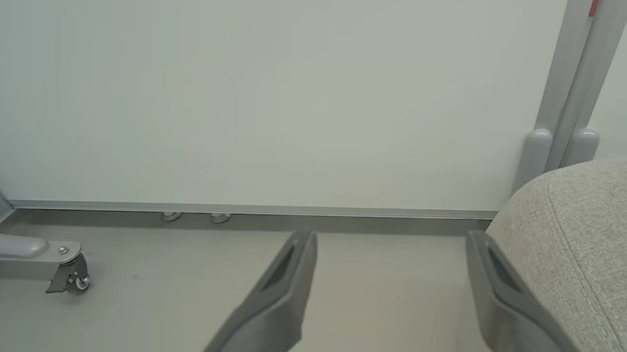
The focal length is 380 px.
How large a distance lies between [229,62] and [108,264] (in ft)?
1.463

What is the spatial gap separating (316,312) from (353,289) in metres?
0.070

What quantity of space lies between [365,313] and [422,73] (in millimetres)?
364

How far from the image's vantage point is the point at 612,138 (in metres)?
0.499

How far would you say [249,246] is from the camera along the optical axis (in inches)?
28.53

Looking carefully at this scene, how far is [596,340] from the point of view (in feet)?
0.547

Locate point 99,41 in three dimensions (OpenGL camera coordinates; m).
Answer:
(-0.288, 0.182, -0.577)

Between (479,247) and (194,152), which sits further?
(194,152)

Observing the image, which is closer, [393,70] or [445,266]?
[393,70]

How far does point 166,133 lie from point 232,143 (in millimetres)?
105

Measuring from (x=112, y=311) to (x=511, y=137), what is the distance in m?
0.684

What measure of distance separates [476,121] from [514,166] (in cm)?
10.3

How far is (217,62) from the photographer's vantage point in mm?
561

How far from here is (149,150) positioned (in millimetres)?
671

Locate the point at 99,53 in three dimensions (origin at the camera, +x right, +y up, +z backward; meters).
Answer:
(-0.295, 0.170, -0.587)

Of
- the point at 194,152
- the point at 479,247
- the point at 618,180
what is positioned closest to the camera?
the point at 479,247

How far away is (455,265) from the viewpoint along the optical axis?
614 millimetres

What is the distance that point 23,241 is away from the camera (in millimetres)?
675

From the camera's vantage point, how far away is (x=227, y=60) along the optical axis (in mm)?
557

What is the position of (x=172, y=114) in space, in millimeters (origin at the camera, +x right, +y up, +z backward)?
(-210, 91, -623)

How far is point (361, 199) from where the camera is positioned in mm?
648

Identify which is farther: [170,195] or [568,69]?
[170,195]

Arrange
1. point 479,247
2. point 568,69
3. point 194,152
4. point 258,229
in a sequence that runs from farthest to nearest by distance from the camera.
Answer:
point 258,229, point 194,152, point 568,69, point 479,247
